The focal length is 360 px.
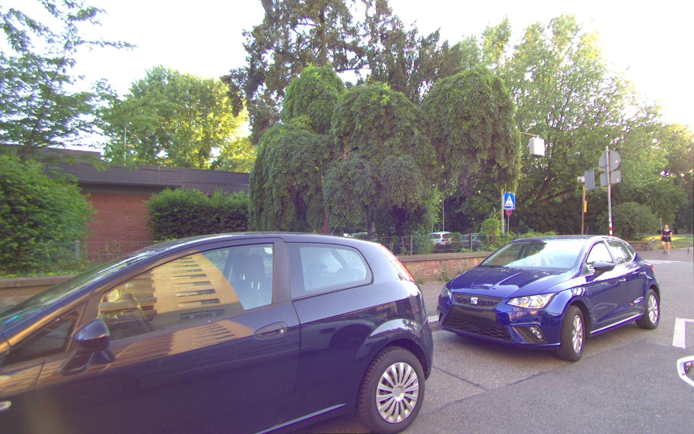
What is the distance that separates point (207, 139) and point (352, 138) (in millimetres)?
38459

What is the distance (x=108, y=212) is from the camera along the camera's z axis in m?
14.5

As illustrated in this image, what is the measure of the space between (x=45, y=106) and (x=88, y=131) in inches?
42.3

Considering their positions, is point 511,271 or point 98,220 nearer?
point 511,271

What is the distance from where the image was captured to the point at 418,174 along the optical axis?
8995mm

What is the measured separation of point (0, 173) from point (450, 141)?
29.2ft

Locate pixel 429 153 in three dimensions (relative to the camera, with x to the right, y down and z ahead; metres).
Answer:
(2.08, -1.66, 9.23)

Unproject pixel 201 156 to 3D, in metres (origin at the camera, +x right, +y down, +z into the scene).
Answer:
(-17.96, -7.41, 43.24)

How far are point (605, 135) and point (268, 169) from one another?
988 inches

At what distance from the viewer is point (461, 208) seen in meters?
37.0

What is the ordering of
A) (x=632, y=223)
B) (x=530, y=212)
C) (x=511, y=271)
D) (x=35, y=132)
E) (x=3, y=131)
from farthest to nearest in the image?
(x=530, y=212), (x=632, y=223), (x=35, y=132), (x=3, y=131), (x=511, y=271)

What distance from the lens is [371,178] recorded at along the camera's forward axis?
30.2 feet

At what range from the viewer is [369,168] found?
30.4ft

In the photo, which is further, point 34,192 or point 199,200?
point 199,200

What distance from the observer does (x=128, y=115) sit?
908 cm

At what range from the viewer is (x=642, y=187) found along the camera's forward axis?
3133 centimetres

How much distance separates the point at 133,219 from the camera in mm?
14982

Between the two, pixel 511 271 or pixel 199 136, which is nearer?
pixel 511 271

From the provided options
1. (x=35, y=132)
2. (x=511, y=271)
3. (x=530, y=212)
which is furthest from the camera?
(x=530, y=212)

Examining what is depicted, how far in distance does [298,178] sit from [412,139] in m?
3.23

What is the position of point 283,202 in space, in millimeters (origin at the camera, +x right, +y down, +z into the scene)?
(-1870, -465, 10070)

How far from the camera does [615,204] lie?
24784mm

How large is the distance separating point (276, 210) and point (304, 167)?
4.78 ft
